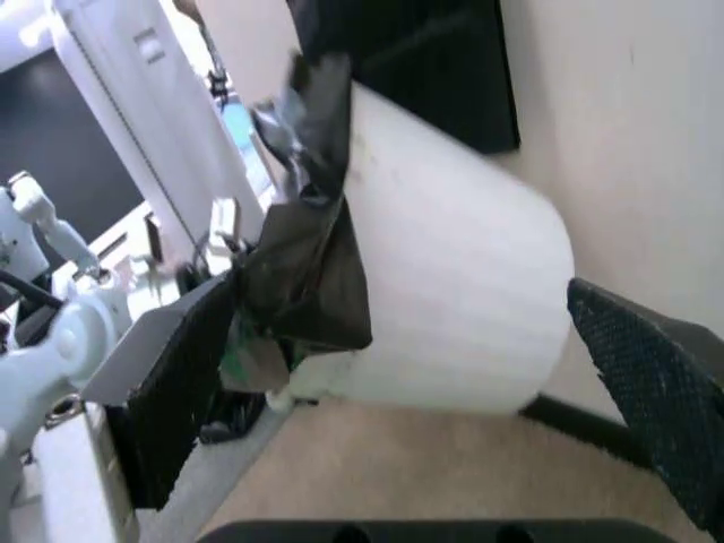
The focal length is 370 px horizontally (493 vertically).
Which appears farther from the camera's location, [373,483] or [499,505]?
[373,483]

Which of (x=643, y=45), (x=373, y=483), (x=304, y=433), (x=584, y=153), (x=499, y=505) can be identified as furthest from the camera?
(x=304, y=433)

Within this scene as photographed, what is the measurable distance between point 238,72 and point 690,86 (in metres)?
0.788

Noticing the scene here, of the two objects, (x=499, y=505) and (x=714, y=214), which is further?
(x=499, y=505)

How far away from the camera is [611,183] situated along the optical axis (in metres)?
0.376

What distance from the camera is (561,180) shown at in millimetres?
412

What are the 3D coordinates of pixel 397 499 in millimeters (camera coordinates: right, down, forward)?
(73, 317, 684)

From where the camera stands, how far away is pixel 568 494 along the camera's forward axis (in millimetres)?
542

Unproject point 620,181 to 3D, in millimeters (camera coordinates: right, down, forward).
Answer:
(265, -70, 368)

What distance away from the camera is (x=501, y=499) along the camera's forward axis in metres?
0.592

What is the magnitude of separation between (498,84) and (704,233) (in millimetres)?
217

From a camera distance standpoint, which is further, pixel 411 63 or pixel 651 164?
pixel 411 63

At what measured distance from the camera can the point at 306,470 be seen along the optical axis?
2.758 ft

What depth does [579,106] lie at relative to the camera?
0.363 m

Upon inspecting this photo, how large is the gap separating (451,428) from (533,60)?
1.740 feet

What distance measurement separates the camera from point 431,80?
0.432 meters

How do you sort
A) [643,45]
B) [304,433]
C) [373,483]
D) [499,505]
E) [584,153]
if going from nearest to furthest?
[643,45] → [584,153] → [499,505] → [373,483] → [304,433]

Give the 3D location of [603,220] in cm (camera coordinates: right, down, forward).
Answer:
(26.9, -4.4, 40.0)

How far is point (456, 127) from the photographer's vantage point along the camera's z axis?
0.437m

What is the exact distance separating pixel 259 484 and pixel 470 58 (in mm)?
823

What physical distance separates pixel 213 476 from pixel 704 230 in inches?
41.59

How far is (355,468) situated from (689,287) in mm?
611

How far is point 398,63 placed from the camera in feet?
1.492
